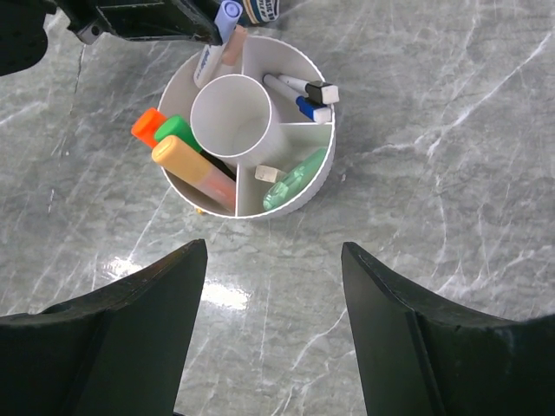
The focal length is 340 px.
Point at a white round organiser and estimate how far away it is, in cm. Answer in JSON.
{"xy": [266, 55], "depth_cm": 28.7}
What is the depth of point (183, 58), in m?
0.39
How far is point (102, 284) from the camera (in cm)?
38.8
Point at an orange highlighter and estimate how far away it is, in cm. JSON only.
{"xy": [174, 155], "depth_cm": 24.1}
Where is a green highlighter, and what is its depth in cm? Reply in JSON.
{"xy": [296, 181], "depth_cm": 27.0}
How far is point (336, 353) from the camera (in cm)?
33.8
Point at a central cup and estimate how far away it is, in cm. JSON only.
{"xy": [236, 126], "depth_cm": 33.1}
